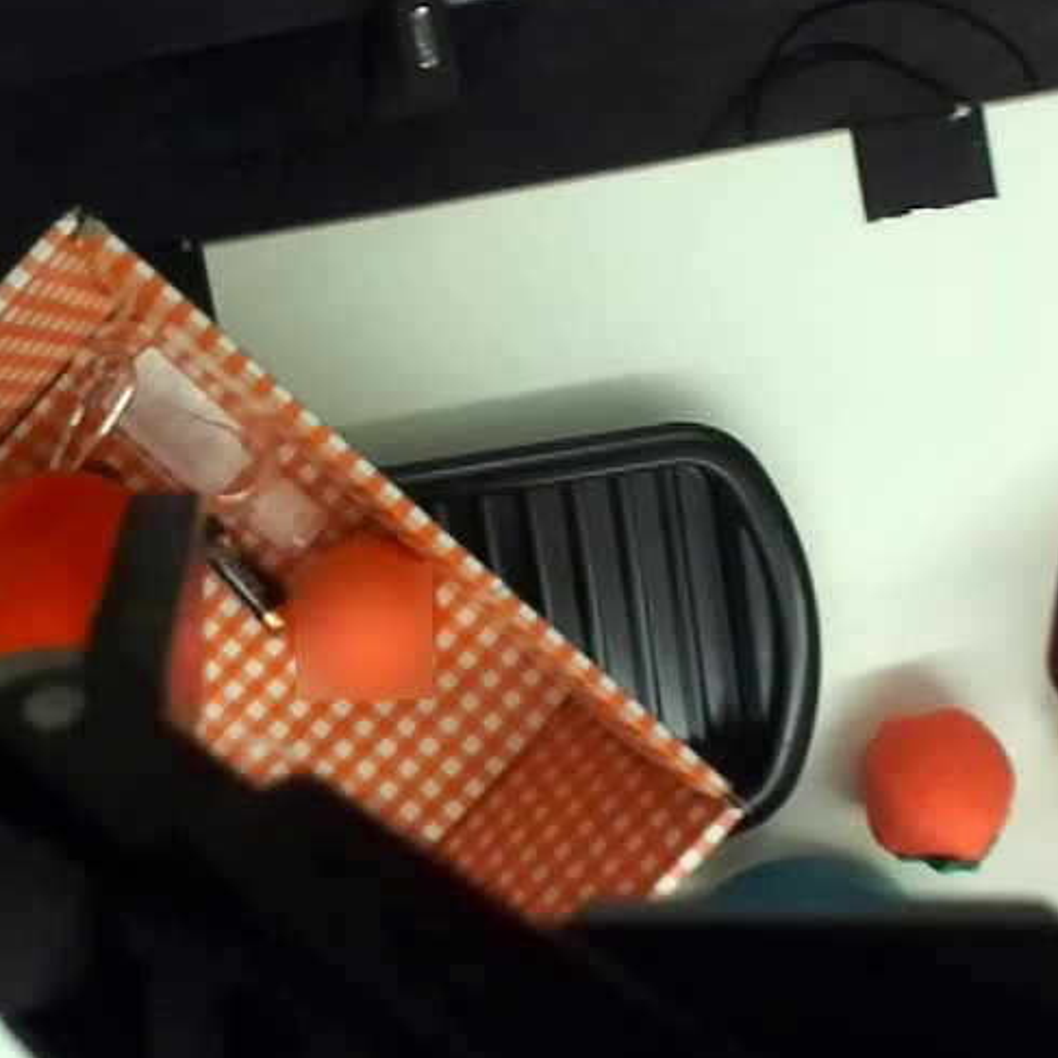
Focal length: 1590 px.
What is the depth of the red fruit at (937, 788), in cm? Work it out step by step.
True size ≈ 5.3 cm
Edges: (937, 711), (937, 865)
Size in the image = 865 - 711 = 154 px
Distance = focal length * true size / size in the image = 1590 * 5.3 / 154 = 54.7 cm
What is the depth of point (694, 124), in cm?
136.3
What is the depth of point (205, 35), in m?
0.547
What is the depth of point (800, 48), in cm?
135.8
